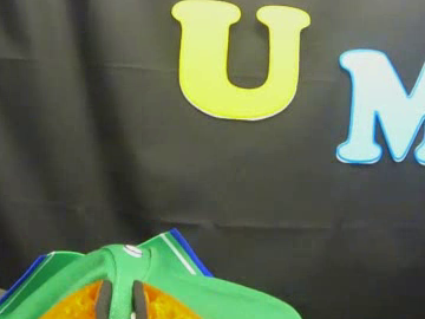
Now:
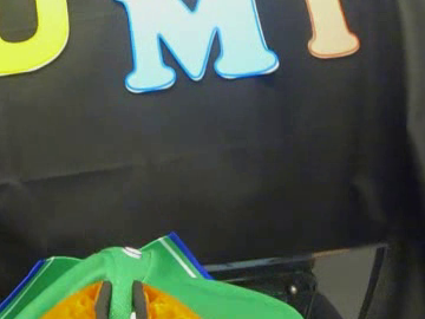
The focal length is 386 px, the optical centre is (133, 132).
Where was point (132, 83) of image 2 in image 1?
[342, 153]
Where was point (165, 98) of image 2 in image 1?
[364, 172]
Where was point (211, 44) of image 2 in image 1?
[417, 130]
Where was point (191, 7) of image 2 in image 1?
[408, 91]
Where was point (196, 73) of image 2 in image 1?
[399, 155]
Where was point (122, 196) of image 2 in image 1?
[300, 255]
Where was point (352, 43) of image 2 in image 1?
out of view
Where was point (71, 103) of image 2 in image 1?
[283, 159]
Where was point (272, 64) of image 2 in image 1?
out of view
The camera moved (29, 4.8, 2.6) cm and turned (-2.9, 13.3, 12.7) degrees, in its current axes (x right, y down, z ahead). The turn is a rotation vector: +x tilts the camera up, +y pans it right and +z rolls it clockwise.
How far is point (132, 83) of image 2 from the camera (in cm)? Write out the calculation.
Same point in image 1: (342, 153)
Lens distortion: too large to triangulate
Depth by eye ~ 88.1 cm
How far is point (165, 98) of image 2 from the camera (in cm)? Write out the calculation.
Same point in image 1: (364, 172)
Lens distortion: too large to triangulate
Depth by eye ~ 88.2 cm
